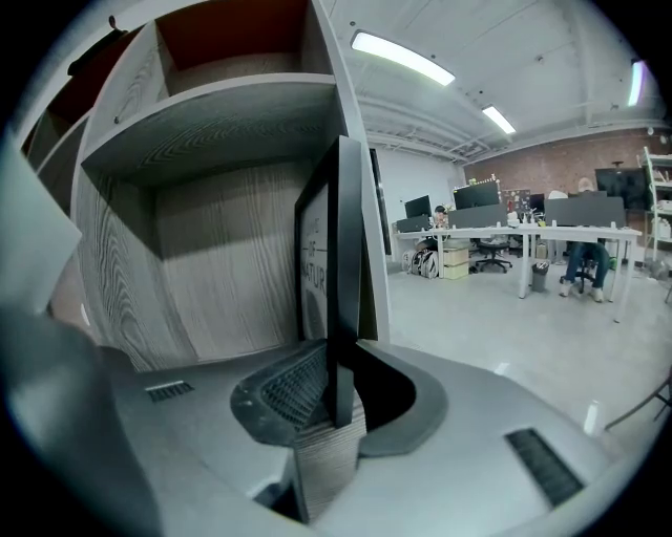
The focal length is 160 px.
Quick one: the spot at [397, 164] nearer the lens than the grey wooden shelf at pixel [209, 274]? Answer yes or no. No.
Tell me whether the spot at [335, 388] is closer to the camera than the spot at [411, 284]. Answer yes or no. Yes.
Tell me the distance between the spot at [415, 267] and the grey wooden shelf at pixel [209, 274]. (Unit: feet) 10.8 feet.
I need the actual distance from the spot at [335, 388] to the spot at [411, 284], not the on-screen one. (Unit: feet) 9.2 feet.
depth of the spot at [293, 323]
(Unit: feet) 0.8 feet.
Please report the distance between the lens and the spot at [230, 173]. (Unit: feet) 0.6 feet.
